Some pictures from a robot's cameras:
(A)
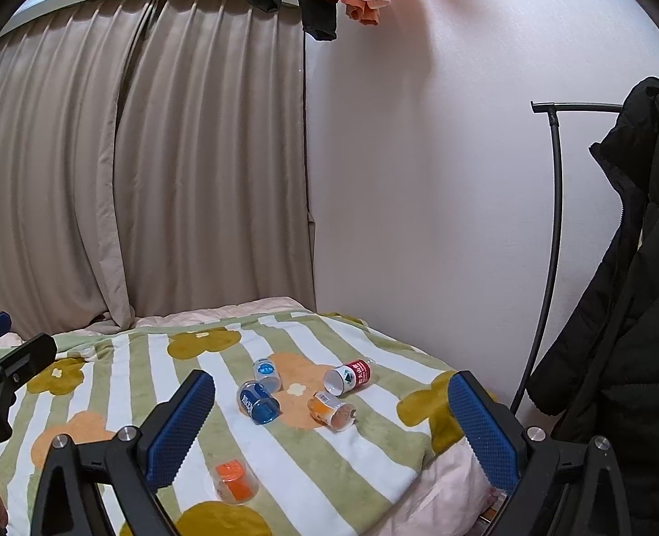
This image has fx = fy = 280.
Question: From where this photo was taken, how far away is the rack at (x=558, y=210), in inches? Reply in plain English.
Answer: The scene depth at the rack at (x=558, y=210) is 13.1 inches.

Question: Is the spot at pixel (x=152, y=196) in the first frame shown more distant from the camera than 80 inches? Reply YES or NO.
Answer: NO

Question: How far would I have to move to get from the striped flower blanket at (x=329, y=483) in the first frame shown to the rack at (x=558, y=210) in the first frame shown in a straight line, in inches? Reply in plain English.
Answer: The Euclidean distance from the striped flower blanket at (x=329, y=483) in the first frame shown to the rack at (x=558, y=210) in the first frame shown measures 22.1 inches.

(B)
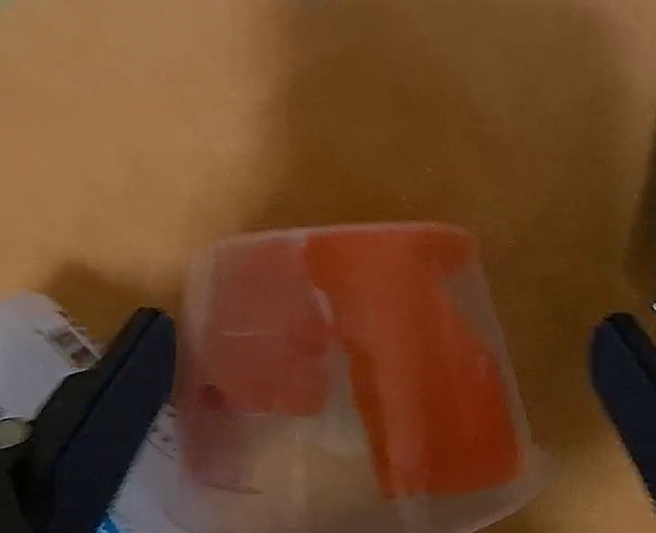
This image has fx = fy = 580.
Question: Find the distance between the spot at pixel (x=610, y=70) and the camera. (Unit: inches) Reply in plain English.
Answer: Seen from the camera, the spot at pixel (x=610, y=70) lies at a depth of 4.4 inches.

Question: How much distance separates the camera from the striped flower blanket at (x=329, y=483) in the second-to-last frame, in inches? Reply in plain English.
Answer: The z-distance from the camera to the striped flower blanket at (x=329, y=483) in the second-to-last frame is 12.8 inches.

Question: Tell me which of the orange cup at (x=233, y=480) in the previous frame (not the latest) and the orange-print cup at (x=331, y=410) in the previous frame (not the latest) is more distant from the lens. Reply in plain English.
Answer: Comparing the orange-print cup at (x=331, y=410) in the previous frame (not the latest) and the orange cup at (x=233, y=480) in the previous frame (not the latest), the more distant object is the orange-print cup.

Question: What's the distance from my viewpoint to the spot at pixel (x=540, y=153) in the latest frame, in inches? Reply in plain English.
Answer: Measured from the camera, the spot at pixel (x=540, y=153) in the latest frame is 4.6 inches away.

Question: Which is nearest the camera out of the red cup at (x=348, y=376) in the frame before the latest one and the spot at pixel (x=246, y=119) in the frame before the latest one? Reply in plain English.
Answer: The nearer to the camera, of the red cup at (x=348, y=376) in the frame before the latest one and the spot at pixel (x=246, y=119) in the frame before the latest one, is the red cup at (x=348, y=376) in the frame before the latest one.

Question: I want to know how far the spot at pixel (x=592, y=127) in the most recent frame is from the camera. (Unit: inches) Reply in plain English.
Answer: The z-distance from the camera to the spot at pixel (x=592, y=127) in the most recent frame is 4.5 inches.

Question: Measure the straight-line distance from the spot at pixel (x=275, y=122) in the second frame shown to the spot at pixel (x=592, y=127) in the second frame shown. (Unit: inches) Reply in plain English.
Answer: Taking depth into account, the spot at pixel (x=275, y=122) in the second frame shown and the spot at pixel (x=592, y=127) in the second frame shown are 2.8 inches apart.

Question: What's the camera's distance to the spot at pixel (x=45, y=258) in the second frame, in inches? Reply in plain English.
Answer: The depth of the spot at pixel (x=45, y=258) in the second frame is 5.3 inches.

